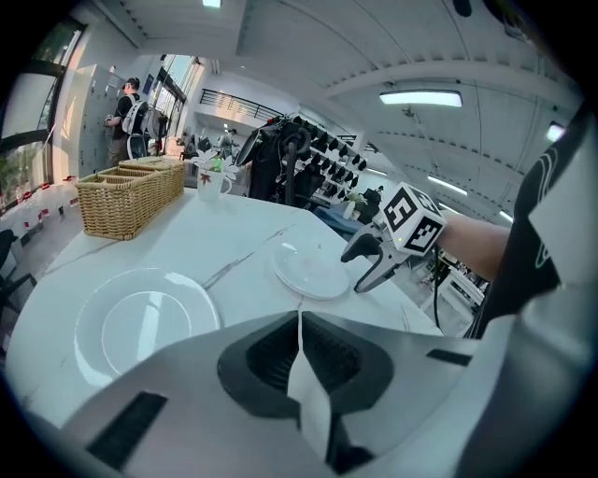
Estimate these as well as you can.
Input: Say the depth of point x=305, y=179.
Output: About 83.3 in
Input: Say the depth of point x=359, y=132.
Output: About 128.3 in
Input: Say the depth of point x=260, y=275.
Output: About 8.4 in
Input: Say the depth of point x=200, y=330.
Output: About 4.4 in
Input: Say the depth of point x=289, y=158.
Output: About 27.0 in
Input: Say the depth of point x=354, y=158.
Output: About 110.7 in
